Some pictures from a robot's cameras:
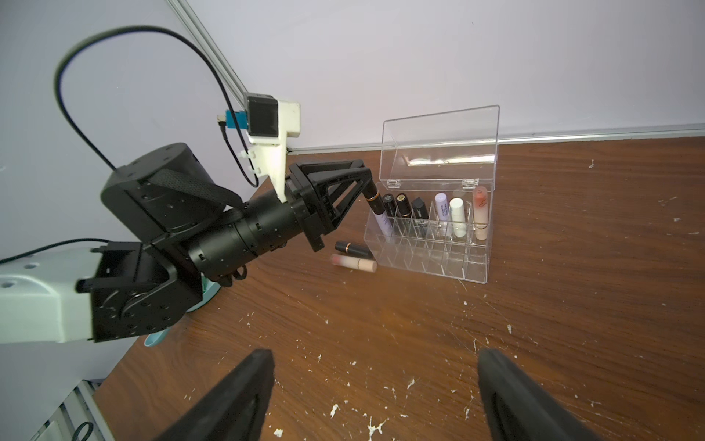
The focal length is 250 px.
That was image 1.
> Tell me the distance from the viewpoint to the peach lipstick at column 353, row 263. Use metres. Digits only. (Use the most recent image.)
0.449
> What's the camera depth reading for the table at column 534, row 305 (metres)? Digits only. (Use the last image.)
0.321
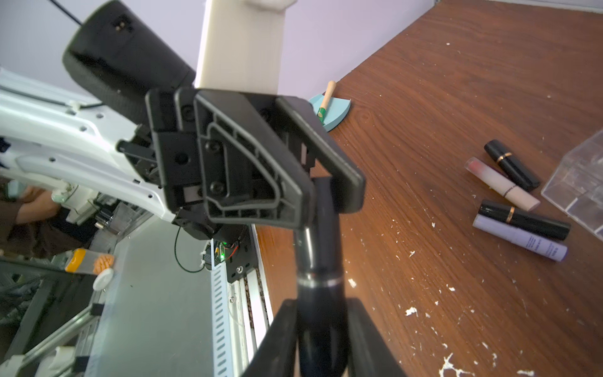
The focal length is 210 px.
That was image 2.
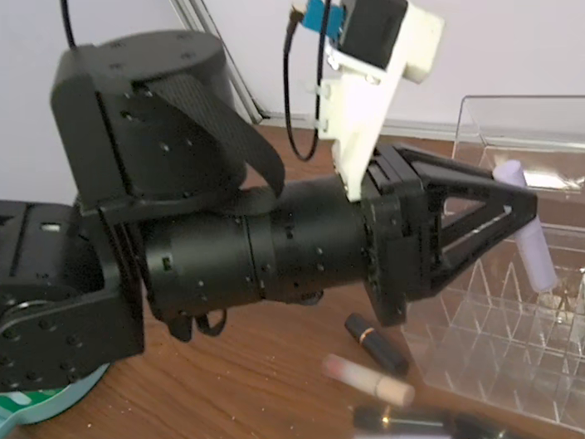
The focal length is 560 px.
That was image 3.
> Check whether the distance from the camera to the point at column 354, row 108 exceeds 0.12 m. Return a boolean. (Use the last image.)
true
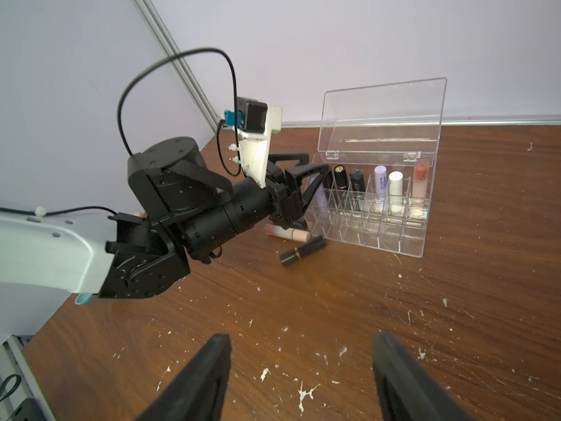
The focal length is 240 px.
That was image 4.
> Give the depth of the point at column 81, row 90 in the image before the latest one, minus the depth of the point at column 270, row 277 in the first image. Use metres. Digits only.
-0.284
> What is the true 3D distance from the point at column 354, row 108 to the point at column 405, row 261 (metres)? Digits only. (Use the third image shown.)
0.076
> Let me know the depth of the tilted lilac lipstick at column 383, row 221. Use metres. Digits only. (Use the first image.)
0.407
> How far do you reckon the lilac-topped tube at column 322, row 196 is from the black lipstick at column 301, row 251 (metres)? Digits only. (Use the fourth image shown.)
0.091
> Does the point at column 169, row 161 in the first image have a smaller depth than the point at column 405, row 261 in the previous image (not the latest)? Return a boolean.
true
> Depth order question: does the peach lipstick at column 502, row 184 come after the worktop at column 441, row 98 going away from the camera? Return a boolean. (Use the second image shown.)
false
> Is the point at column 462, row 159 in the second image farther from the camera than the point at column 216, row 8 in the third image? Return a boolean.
false
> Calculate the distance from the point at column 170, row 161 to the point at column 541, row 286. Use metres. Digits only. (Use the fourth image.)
0.431
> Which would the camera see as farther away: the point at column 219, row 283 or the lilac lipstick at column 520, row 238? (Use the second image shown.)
point at column 219, row 283
